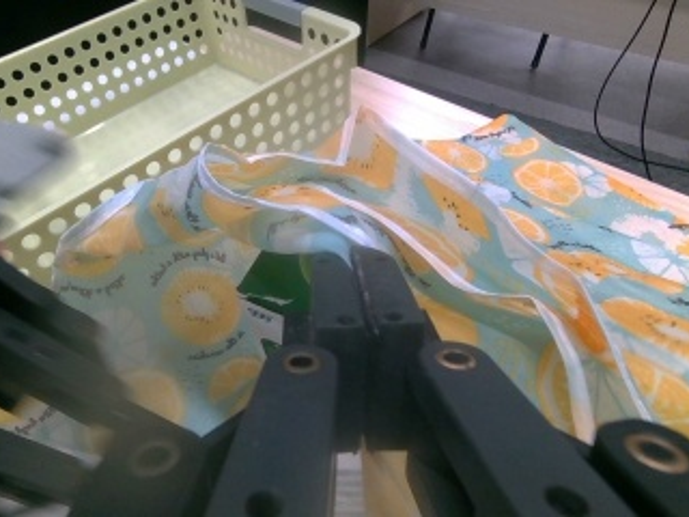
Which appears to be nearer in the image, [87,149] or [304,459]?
[304,459]

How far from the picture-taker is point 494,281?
0.590ft

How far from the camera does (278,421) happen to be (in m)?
0.06

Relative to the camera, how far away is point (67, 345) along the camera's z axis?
14.1 centimetres

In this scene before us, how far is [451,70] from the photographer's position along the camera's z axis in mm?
1634

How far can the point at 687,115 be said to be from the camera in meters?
1.37

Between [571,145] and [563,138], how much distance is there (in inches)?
1.33

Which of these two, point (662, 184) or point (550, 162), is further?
point (662, 184)

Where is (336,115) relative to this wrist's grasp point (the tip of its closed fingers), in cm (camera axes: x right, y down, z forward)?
(-0.6, -11.6, 24.6)

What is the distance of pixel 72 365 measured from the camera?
0.448 ft

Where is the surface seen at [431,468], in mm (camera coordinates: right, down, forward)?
(13, 31, 69)

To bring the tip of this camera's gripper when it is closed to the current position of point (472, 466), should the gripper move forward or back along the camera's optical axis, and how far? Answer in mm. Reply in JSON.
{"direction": "back", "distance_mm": 58}

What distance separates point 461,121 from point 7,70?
37.3 cm

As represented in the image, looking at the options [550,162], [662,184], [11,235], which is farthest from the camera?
[662,184]

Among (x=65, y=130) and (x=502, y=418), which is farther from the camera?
(x=65, y=130)

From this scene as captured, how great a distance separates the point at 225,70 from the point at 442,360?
1.517 ft

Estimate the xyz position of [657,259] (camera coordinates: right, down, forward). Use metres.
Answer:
(0.189, 0.001, 0.298)

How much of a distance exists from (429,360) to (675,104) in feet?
5.55

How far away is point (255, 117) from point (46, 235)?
0.14 m

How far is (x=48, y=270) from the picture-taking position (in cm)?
24.4

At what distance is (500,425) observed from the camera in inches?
2.27

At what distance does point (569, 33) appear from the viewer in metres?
1.29

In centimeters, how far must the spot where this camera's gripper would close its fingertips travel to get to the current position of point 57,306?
9.6

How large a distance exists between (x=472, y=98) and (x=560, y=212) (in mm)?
1308

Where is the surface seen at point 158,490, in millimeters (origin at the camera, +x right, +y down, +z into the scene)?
(-20, 25, 49)

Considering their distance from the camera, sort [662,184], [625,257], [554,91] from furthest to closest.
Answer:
[554,91] > [662,184] > [625,257]

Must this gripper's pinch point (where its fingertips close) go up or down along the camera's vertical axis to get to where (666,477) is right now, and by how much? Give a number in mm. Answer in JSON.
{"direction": "down", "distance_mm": 17}
